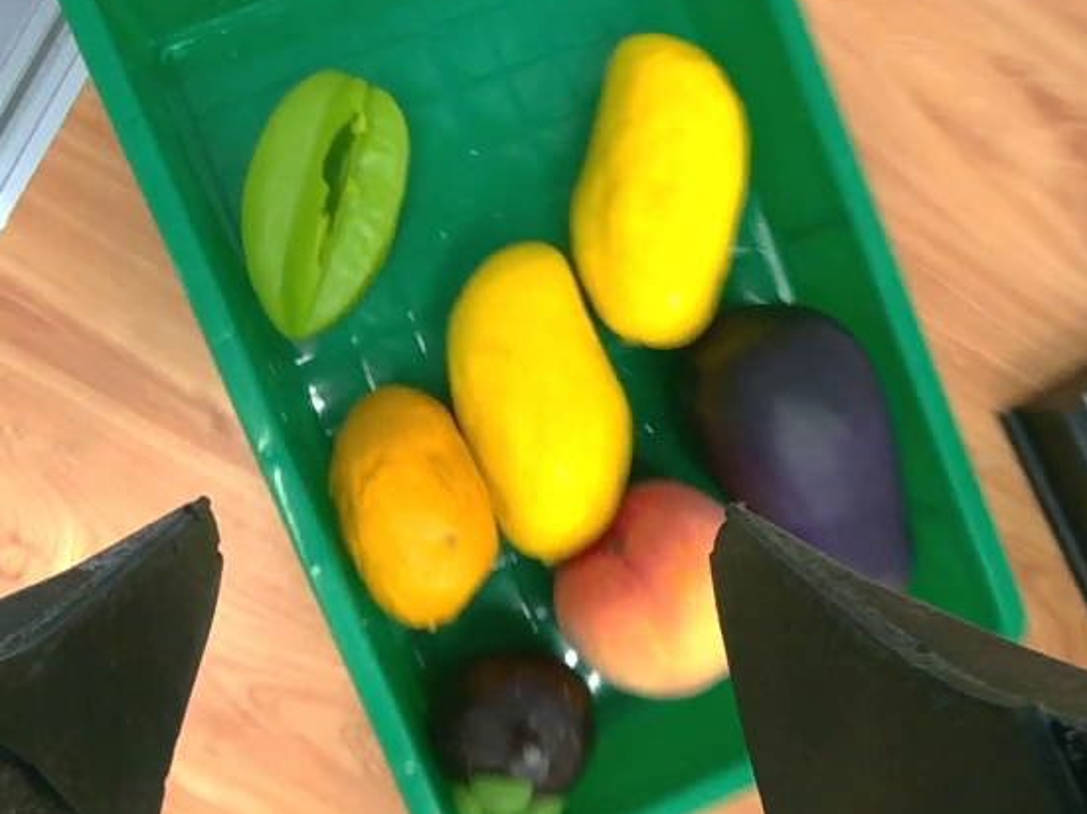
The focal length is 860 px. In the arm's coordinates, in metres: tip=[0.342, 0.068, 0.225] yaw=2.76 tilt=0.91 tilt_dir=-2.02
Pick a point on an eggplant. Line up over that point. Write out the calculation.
Eggplant: at (787, 394)
Going straight down, the gripper lands at: (424, 478)
Gap right in the picture: about 0.128 m
Gap up in the picture: about 0.032 m
Picture right, in the arm's axes = (cos(yaw), sin(yaw)) = (cos(2.76), sin(2.76)) = (-0.928, 0.372)
Picture up, in the arm's axes = (-sin(yaw), cos(yaw)) = (-0.372, -0.928)
Move = gap right * picture right + gap up * picture up = 0.128 * (-0.928, 0.372) + 0.032 * (-0.372, -0.928) = (-0.131, 0.018) m
Target = tip + move = (0.342, 0.068) + (-0.131, 0.018) = (0.211, 0.086) m
Distance to move = sqrt((-0.131)^2 + 0.018^2) = 0.132 m
Lined up to begin with (within 0.02 m)? 0.132 >= 0.02, so no
